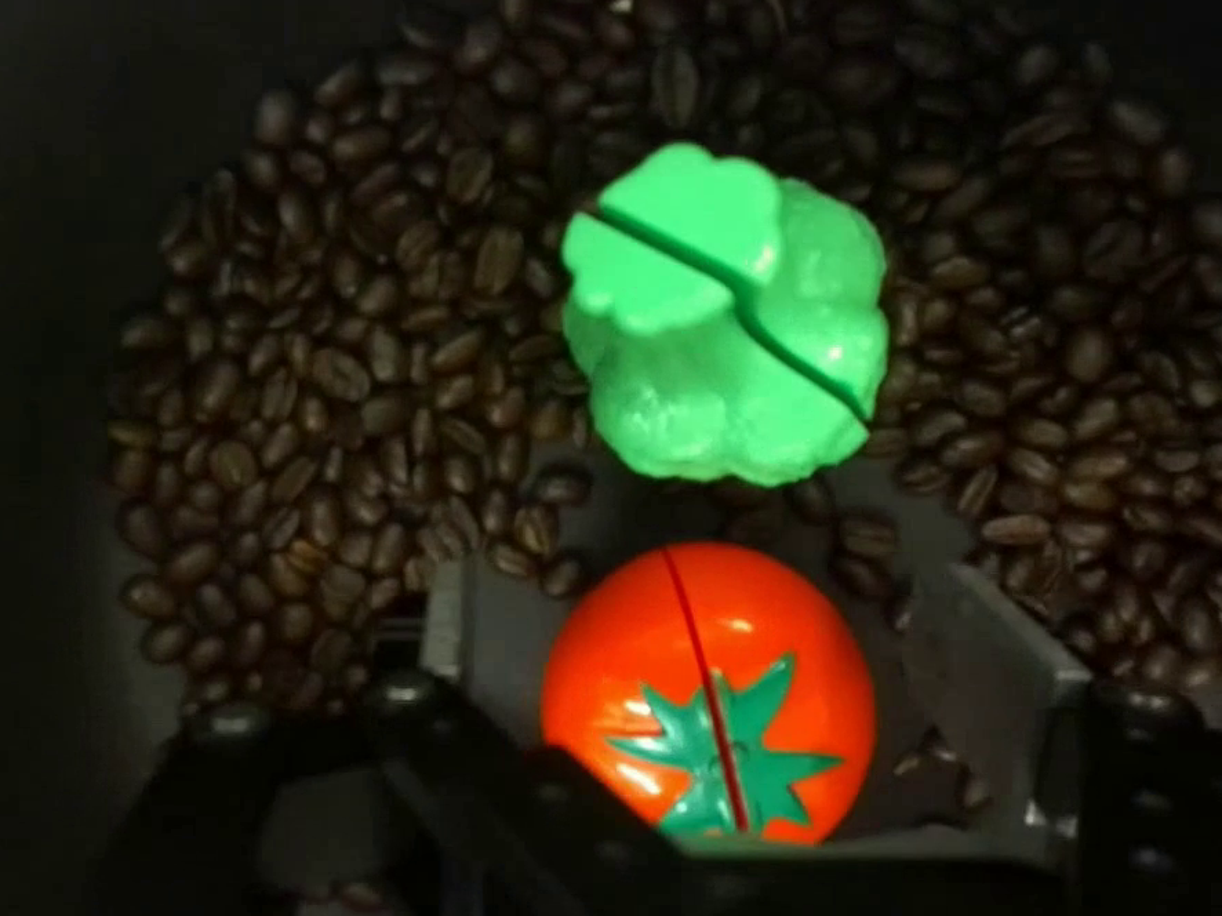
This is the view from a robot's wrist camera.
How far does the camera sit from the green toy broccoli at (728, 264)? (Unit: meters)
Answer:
0.131 meters.
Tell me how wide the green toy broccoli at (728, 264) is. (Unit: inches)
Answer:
2.1 inches.
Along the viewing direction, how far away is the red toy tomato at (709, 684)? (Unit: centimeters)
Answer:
16.7 centimeters.
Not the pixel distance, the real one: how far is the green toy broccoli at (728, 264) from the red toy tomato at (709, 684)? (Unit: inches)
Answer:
2.8 inches.
